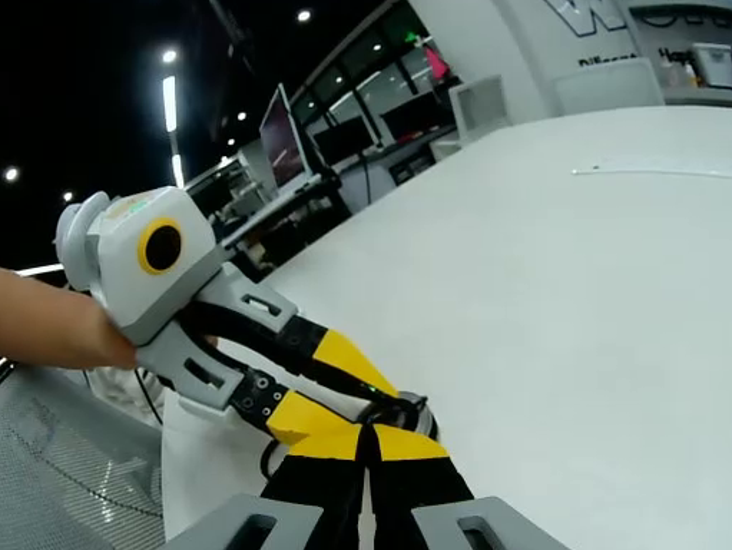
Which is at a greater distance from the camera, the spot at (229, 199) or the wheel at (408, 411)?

Farther: the spot at (229, 199)

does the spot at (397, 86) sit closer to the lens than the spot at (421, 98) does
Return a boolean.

False

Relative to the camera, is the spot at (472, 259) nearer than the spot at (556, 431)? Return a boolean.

False

